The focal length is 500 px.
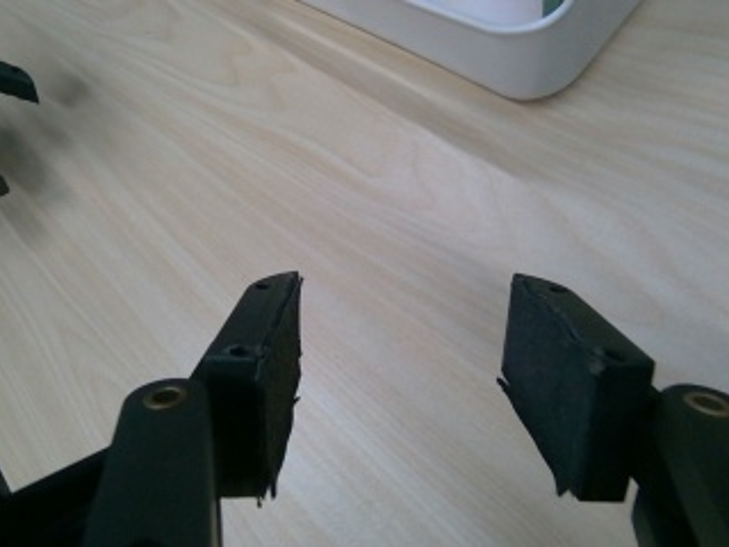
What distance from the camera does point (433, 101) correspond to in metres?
0.226

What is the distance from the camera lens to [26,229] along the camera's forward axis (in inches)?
12.09

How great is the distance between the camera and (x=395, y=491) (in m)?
0.178

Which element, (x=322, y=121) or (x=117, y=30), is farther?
(x=117, y=30)

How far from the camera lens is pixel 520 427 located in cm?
17.0

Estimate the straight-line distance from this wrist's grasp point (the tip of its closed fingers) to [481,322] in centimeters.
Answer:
8.3

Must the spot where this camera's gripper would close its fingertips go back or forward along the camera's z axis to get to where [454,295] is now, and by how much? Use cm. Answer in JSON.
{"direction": "forward", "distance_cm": 8.1}

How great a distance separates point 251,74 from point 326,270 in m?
0.133

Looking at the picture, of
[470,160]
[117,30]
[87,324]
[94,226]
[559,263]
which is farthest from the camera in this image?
[117,30]

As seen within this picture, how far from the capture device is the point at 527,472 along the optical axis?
6.49 inches

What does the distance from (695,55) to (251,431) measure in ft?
0.699

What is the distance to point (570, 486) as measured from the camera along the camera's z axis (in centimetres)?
7.5

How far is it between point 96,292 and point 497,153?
0.715 feet

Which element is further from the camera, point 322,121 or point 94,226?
point 94,226

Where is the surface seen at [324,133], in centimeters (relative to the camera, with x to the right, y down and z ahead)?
(-2.0, -6.9, 24.3)

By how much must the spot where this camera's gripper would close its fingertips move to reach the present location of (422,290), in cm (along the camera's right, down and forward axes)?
(1.6, 0.0, 8.6)

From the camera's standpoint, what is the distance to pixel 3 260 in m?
0.305

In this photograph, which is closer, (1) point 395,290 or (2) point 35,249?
(1) point 395,290

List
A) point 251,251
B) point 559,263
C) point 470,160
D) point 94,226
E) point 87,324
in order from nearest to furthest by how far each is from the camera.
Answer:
point 559,263, point 470,160, point 251,251, point 87,324, point 94,226

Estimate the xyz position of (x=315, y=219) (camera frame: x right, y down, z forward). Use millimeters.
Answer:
(-23, -25, 228)

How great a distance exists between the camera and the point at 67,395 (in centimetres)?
25.0

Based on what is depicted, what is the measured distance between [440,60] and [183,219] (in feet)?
0.492

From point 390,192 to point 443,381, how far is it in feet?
0.279

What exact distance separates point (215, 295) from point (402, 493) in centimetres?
12.4

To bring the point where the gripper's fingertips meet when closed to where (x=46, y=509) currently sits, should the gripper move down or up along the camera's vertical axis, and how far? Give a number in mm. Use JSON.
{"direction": "down", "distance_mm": 22}

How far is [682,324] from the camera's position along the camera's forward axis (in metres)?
0.162

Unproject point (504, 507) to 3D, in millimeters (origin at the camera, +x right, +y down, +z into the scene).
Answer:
(46, 77, 164)
